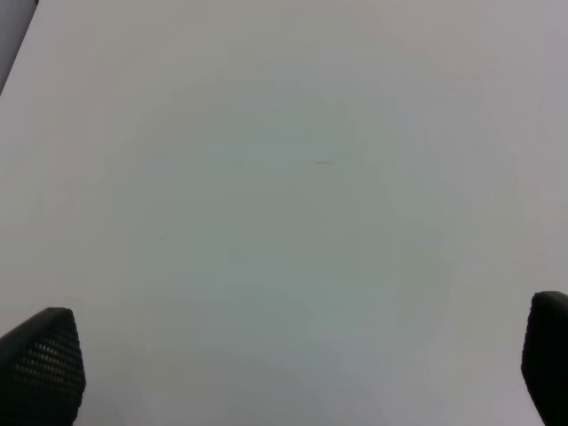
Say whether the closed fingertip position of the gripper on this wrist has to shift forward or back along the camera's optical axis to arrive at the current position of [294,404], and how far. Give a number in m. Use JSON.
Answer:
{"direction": "forward", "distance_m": 0.230}

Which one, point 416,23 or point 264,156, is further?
point 416,23

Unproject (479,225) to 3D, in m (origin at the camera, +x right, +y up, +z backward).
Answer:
(0.150, -0.009, -0.424)

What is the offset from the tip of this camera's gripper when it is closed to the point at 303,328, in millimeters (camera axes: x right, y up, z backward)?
(8, -52, -258)

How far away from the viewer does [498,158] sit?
0.46 m

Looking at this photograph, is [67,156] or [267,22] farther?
[267,22]

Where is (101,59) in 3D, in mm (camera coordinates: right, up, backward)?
(-177, 148, -522)

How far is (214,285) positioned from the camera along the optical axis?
395 millimetres

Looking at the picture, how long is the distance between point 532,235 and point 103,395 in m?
0.33

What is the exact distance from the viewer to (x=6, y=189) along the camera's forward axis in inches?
17.34

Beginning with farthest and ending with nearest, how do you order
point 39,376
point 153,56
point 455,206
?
point 153,56 → point 455,206 → point 39,376

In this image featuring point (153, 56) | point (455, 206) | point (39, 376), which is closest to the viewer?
point (39, 376)

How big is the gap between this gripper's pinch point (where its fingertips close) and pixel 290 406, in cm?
24.9

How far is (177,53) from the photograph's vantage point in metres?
0.53

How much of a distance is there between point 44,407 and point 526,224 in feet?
1.30

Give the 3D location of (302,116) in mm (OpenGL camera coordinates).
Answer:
(14, 87, -484)

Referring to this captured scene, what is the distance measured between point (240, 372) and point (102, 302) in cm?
11.2

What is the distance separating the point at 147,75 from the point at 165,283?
0.715ft

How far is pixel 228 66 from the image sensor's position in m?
0.52

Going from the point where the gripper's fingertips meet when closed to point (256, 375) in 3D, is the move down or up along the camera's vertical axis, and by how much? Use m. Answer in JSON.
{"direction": "down", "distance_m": 0.079}

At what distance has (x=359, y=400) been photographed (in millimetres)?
352

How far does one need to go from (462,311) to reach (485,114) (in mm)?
194

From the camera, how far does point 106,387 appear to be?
0.36 metres

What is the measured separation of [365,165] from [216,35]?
8.36 inches

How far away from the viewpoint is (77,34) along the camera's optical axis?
54.2 cm

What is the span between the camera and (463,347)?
0.37m

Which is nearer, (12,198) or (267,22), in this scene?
(12,198)
